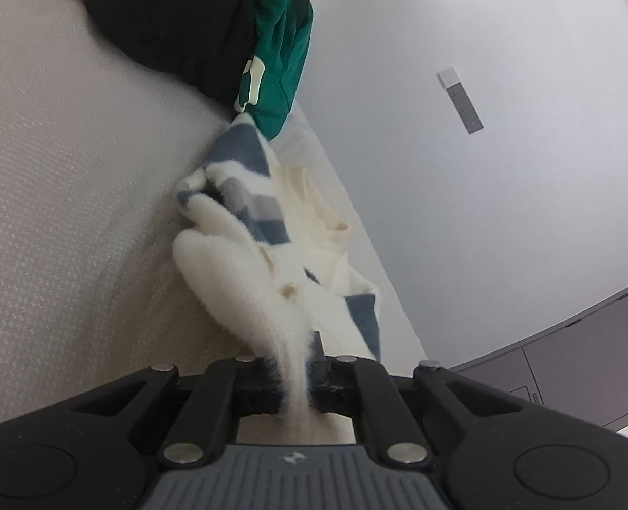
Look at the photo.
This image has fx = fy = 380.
The scene depth at the spot at 419,125 is 1.73 m.
The scene depth at the bed near 18,198 is 0.23 m.
The segment joining the bed near 18,198 and the spot at 408,80 has a length of 1.79 m.
The 3D distance between the spot at 419,125 and the spot at 186,86 comes to 1.46 m.
The estimated depth of the spot at 426,31 from the camera is 1.57 m.
Of the spot at 186,86 and the spot at 466,205, the one with the larger depth is the spot at 466,205.
